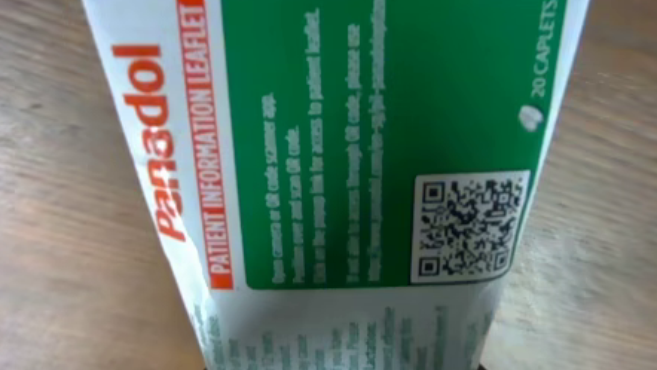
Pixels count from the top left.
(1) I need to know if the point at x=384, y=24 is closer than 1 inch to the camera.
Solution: no
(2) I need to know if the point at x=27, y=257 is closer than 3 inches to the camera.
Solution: no
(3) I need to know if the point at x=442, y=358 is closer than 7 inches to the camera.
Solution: yes
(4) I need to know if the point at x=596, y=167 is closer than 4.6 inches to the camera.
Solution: yes
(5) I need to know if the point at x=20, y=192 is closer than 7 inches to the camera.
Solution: yes
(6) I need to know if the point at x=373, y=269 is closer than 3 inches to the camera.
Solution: yes
